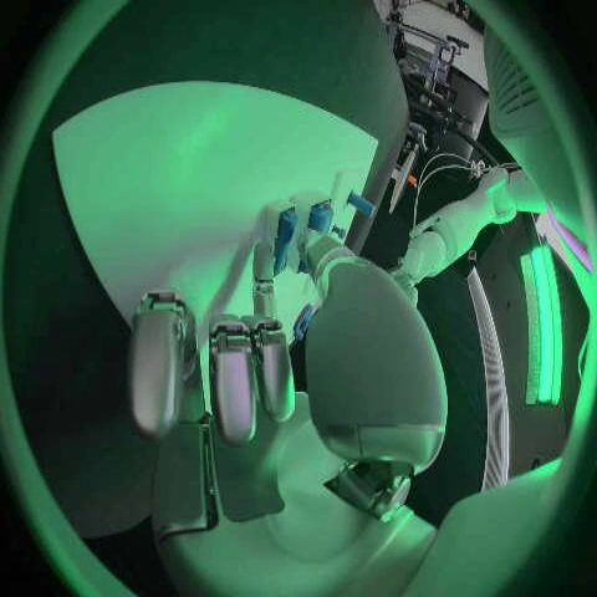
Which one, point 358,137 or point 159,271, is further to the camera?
point 358,137

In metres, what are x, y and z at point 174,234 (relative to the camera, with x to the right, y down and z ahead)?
(-0.064, -0.027, 0.073)

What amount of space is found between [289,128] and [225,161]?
0.054 meters

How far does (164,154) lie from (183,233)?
0.116ft

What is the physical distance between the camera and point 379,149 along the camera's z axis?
0.917 feet

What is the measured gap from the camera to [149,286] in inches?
2.84

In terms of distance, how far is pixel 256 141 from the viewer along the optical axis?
3.32 inches

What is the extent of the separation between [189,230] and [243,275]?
0.203 feet

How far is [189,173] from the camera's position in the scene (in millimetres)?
64

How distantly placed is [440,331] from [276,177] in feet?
5.795

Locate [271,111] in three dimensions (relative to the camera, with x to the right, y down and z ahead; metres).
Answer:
(-0.014, -0.093, 0.079)

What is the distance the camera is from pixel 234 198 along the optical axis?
0.094 meters

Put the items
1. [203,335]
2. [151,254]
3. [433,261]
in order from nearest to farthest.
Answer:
[151,254] → [203,335] → [433,261]

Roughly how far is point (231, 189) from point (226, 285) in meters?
0.061

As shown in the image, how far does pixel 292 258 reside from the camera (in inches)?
6.61

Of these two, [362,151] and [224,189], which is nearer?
[224,189]

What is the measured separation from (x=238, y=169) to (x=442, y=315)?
1926 mm

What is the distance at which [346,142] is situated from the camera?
0.161 meters

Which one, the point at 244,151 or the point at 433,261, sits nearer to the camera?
the point at 244,151

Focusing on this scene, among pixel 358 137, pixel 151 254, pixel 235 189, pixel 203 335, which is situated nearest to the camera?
pixel 151 254

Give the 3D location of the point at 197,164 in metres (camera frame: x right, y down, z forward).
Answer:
(-0.049, -0.053, 0.065)

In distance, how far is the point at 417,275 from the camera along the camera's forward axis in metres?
0.351

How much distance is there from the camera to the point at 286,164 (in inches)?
4.49
